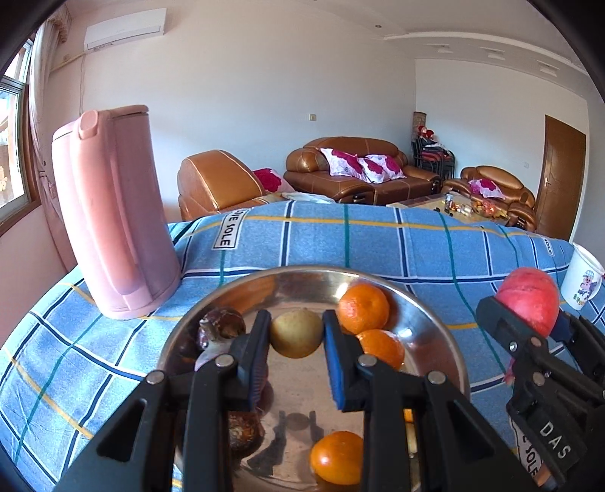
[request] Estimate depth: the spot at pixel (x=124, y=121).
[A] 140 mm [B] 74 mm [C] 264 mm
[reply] A
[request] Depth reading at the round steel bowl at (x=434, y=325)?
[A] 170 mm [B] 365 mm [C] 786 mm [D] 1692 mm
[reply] A
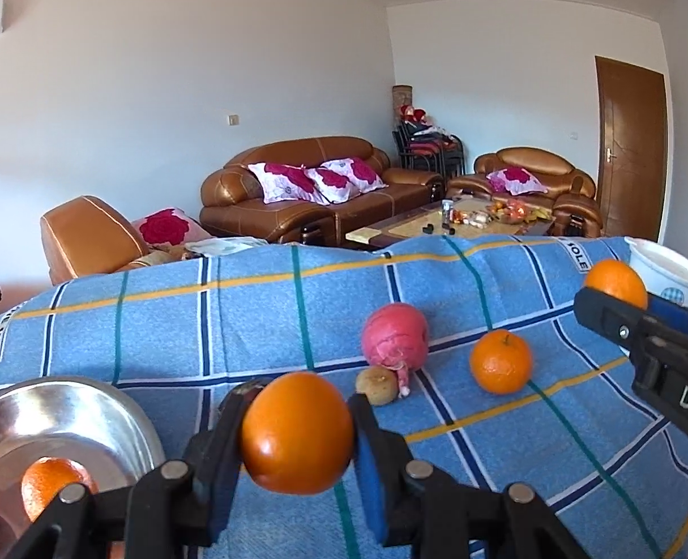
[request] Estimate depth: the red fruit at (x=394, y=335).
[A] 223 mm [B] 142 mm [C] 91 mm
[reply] A
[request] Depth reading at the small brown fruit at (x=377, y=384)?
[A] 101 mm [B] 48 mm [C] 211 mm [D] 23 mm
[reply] C
